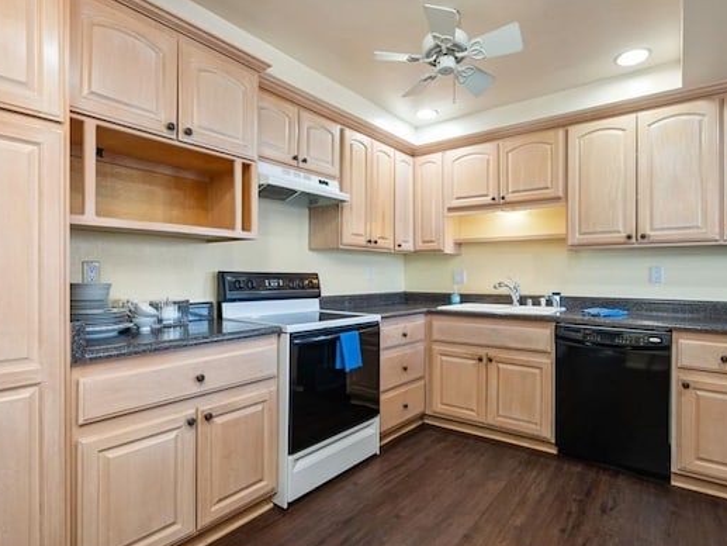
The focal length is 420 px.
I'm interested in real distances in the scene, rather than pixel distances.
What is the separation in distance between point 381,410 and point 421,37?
2344 mm

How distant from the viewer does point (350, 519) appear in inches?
78.1

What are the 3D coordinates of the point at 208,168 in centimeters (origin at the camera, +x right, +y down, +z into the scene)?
(-83, -56, 230)

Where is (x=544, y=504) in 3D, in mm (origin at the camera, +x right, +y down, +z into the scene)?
(926, 1177, 2070)

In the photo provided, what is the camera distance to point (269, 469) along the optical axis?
205 centimetres

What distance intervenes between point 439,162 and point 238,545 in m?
2.97

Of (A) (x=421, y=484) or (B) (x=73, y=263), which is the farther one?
(A) (x=421, y=484)

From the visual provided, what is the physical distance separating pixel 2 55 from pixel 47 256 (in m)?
0.61

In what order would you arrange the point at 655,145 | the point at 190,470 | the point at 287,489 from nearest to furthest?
1. the point at 190,470
2. the point at 287,489
3. the point at 655,145

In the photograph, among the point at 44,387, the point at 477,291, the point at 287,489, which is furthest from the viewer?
the point at 477,291

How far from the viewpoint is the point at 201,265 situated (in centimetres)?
243

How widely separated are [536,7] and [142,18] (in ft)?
6.23

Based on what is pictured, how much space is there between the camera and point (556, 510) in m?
2.02

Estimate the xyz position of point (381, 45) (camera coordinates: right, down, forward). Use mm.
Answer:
(119, -1404, 2585)

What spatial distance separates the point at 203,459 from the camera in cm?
179

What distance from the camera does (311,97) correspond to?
268 centimetres

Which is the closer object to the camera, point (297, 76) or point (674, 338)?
point (674, 338)

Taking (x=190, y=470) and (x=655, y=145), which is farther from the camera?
(x=655, y=145)

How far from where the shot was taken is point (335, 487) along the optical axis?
2.28 m

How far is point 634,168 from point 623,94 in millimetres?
610

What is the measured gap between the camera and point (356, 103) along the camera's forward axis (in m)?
3.31

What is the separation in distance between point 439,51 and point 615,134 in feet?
4.85

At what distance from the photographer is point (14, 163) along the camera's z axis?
134 centimetres
